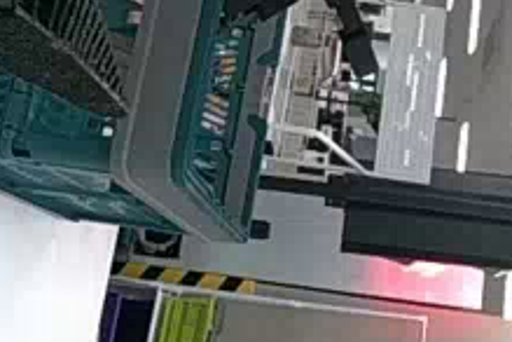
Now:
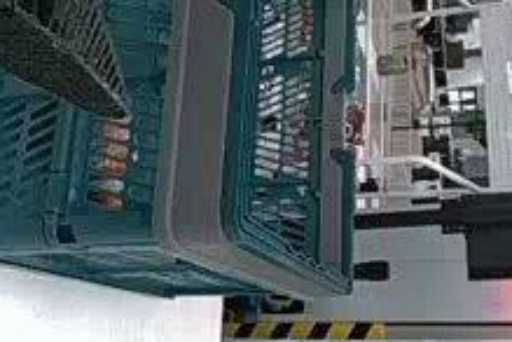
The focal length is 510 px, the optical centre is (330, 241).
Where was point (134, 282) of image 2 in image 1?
[46, 200]
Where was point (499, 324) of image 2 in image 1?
[359, 295]
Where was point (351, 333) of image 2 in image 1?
[222, 285]
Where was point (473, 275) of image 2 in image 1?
[345, 248]
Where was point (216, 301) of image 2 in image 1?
[112, 230]
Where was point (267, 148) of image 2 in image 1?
hidden
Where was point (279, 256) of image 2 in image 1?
[204, 201]
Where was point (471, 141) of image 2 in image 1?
[363, 122]
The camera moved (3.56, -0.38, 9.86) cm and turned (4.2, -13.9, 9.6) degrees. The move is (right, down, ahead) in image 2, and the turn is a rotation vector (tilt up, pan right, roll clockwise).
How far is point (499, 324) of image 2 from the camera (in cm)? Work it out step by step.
Match in image 1: (359, 295)
Lens distortion: small
Without the rotation = (359, 295) rotated by (-4.2, 13.9, -9.6) degrees = (500, 320)
Shift in y = 320 - 324 = -4 px, too small to triangulate
Estimated depth ≈ 220.1 cm
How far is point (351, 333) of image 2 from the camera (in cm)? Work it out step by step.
Match in image 1: (222, 285)
Lens distortion: small
Without the rotation = (222, 285) rotated by (-4.2, 13.9, -9.6) degrees = (358, 329)
Shift in x = 358 - 351 = 7 px, too small to triangulate
Estimated depth ≈ 230.5 cm
